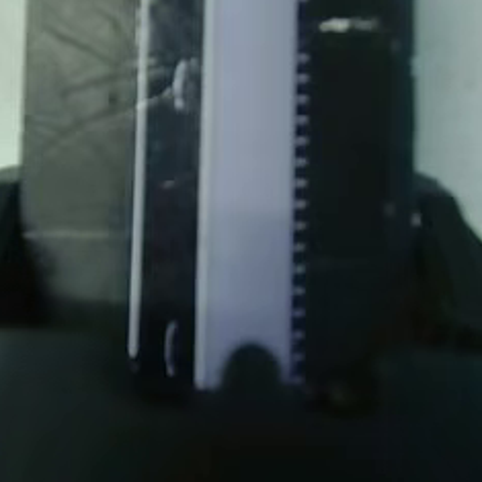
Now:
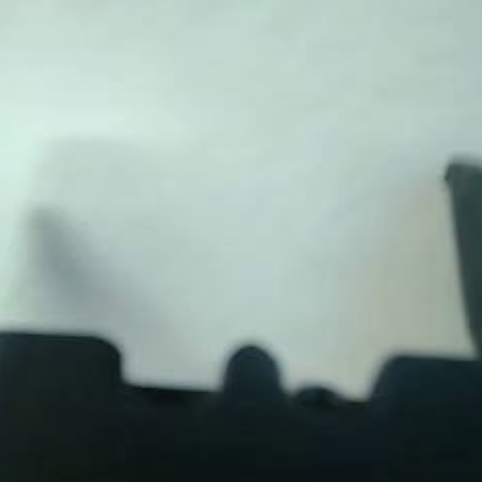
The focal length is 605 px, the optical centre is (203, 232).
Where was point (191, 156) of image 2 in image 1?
out of view
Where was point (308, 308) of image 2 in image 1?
out of view
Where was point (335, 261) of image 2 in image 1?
out of view
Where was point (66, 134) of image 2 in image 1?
out of view
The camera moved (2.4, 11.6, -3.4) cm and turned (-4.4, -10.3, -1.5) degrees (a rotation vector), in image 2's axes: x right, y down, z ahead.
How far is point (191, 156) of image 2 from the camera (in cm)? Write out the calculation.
Match in image 1: out of view, so can't triangulate
Estimated depth: about 12.3 cm
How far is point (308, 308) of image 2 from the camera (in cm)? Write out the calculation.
Match in image 1: out of view, so can't triangulate
Estimated depth: about 11.5 cm
